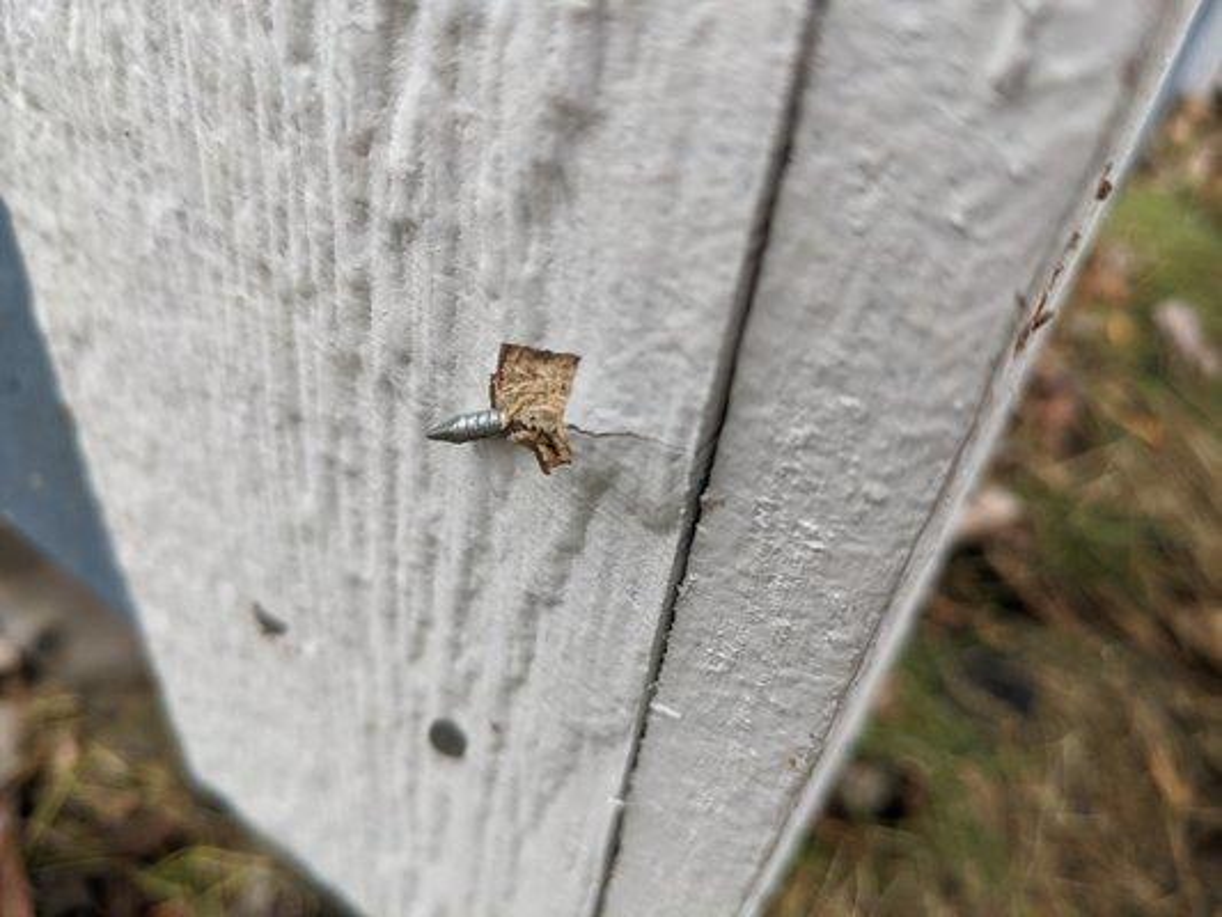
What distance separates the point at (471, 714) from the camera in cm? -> The image puts the point at (471, 714) at a depth of 29.6 cm.
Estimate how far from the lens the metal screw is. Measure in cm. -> The metal screw appears at a camera distance of 22.9 cm.
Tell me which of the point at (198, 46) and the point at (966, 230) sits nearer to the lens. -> Of the point at (198, 46) and the point at (966, 230), nearest the camera position is the point at (966, 230).
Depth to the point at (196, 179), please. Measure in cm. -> Measured from the camera, the point at (196, 179) is 24.7 cm away.
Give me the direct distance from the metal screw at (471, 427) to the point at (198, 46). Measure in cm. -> A string stretched from the metal screw at (471, 427) to the point at (198, 46) would measure 6.2 cm.
